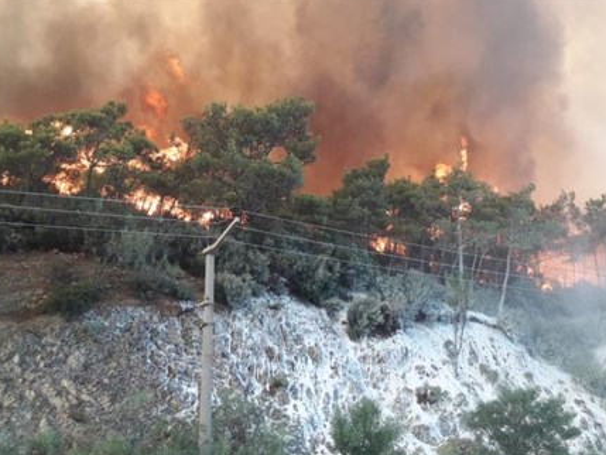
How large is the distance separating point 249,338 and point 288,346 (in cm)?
243

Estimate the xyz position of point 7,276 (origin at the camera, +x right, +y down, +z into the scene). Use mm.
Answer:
(-15109, 2493, 33981)

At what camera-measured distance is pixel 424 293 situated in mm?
44974

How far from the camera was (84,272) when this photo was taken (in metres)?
35.6

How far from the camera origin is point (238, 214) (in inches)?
1644

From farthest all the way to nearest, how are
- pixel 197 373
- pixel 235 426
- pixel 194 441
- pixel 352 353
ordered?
pixel 352 353 → pixel 197 373 → pixel 235 426 → pixel 194 441

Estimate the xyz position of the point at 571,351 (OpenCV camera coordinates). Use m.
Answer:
(20.06, 9.24, 50.15)

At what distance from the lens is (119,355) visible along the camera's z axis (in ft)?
100

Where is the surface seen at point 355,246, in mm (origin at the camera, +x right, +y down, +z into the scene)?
(3741, 1366, 47891)

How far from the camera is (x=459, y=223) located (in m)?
50.9

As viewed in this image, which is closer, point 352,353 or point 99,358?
point 99,358

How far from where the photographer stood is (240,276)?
3862cm

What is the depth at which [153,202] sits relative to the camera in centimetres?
4457

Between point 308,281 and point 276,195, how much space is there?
585 centimetres

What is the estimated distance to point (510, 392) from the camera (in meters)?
30.1

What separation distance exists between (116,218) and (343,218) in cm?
1770

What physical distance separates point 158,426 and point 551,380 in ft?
100

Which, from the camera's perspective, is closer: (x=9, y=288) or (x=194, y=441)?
(x=194, y=441)

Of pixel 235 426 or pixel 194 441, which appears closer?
pixel 194 441

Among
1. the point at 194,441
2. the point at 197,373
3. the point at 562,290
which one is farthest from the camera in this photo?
the point at 562,290

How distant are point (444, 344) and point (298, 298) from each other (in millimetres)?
10479

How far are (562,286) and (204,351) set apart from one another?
1919 inches

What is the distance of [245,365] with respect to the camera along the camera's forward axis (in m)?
34.0
